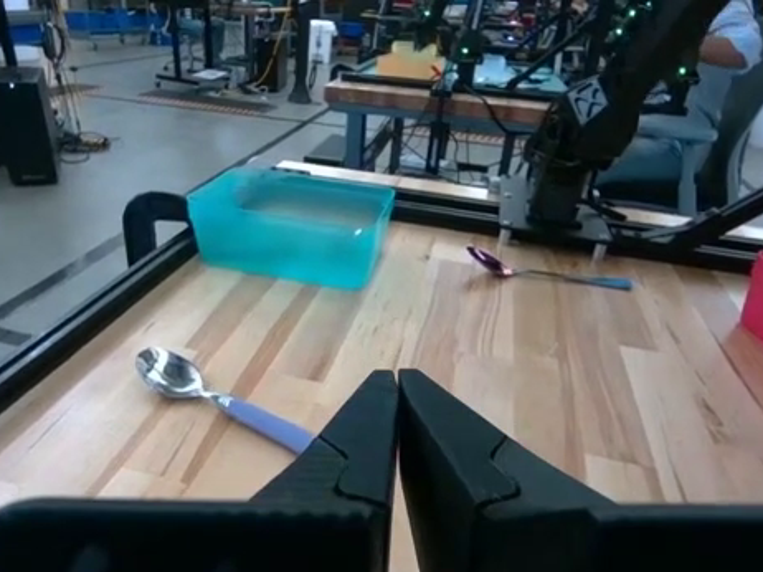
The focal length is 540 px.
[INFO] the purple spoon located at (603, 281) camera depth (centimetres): 55.4
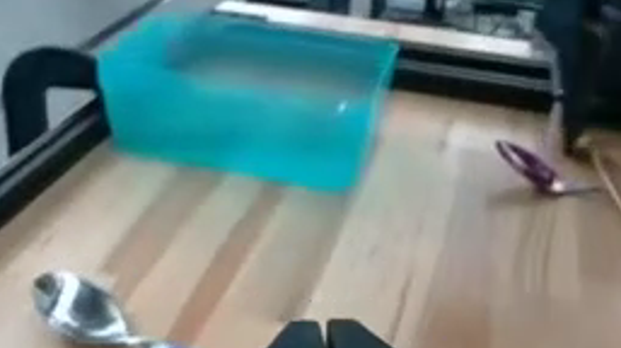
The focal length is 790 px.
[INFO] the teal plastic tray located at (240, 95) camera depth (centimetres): 49.4
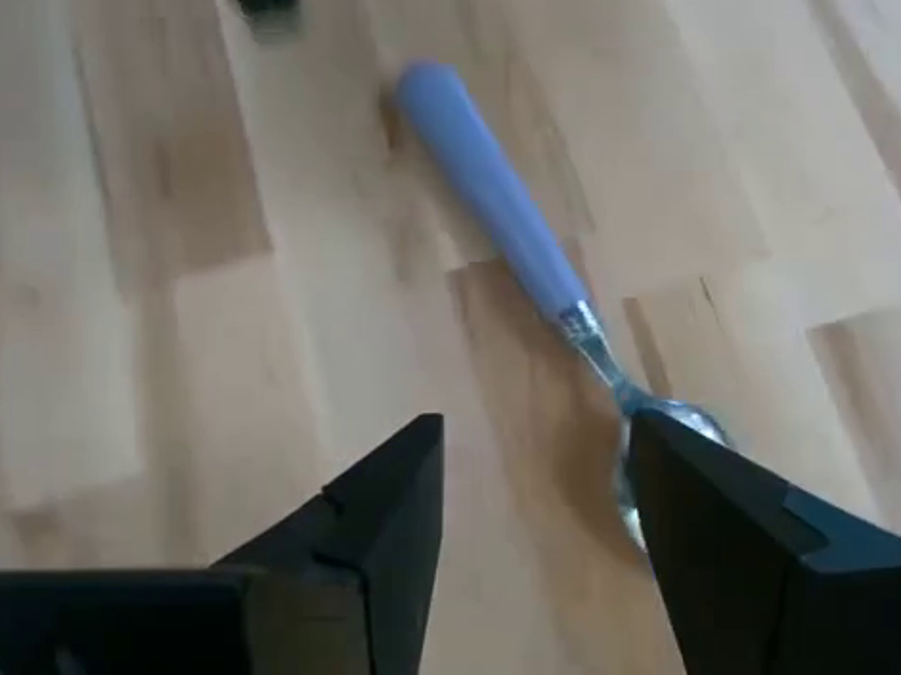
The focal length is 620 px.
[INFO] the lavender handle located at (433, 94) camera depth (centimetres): 18.2
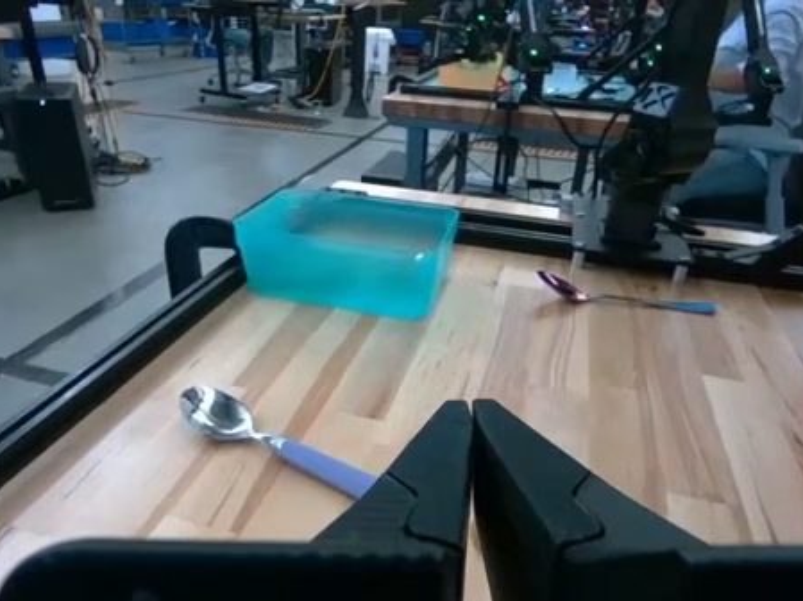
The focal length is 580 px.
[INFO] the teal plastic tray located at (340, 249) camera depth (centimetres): 49.6
